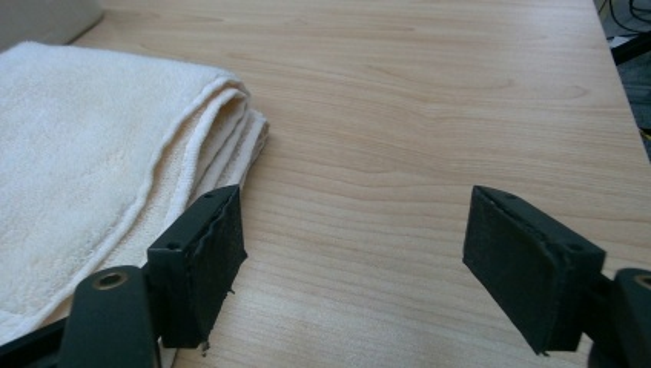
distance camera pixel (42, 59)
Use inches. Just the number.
6.9
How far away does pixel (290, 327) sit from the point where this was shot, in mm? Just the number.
137
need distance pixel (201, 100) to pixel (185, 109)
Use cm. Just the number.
0.9
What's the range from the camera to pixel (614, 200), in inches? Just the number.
6.3
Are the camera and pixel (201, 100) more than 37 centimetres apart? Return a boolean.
False
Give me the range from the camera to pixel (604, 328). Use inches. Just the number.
2.4
